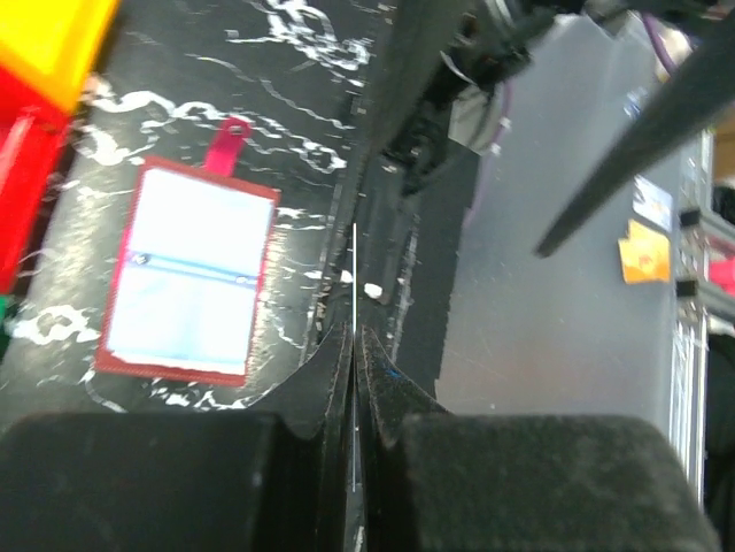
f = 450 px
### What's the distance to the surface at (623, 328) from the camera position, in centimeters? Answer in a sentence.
From where the picture was taken, the surface at (623, 328) is about 57.0 cm away.

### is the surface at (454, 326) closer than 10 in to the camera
No

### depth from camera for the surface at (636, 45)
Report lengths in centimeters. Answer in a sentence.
The depth of the surface at (636, 45) is 65.3 cm.

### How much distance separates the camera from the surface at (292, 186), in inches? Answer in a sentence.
The range from the camera to the surface at (292, 186) is 15.1 in.

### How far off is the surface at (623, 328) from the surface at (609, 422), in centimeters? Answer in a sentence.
The estimated distance from the surface at (623, 328) to the surface at (609, 422) is 62.6 cm.

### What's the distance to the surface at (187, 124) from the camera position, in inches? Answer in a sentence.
The surface at (187, 124) sits 13.8 in from the camera.

